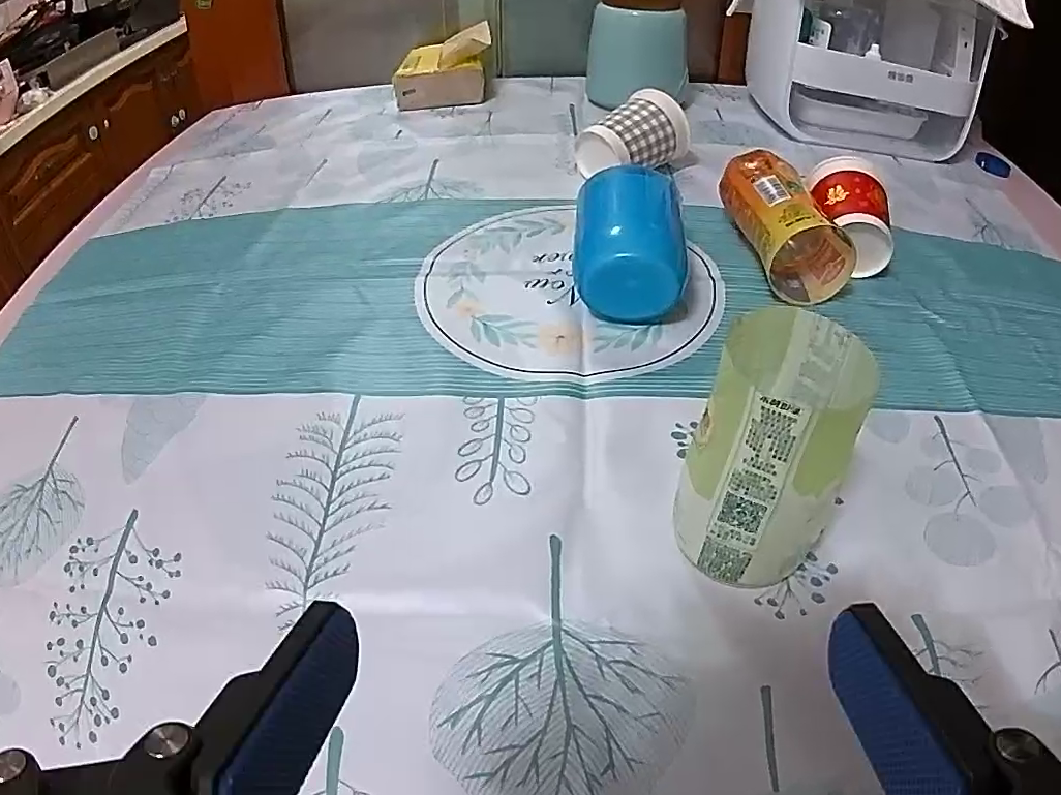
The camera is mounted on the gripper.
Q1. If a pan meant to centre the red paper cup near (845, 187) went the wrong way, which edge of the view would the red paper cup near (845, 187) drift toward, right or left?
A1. Right.

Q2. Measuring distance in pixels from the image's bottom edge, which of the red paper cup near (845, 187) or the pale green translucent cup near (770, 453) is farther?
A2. The red paper cup.

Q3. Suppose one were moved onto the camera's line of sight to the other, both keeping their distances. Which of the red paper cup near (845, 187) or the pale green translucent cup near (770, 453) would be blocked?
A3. The red paper cup.

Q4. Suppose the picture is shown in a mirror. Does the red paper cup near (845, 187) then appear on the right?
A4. No.

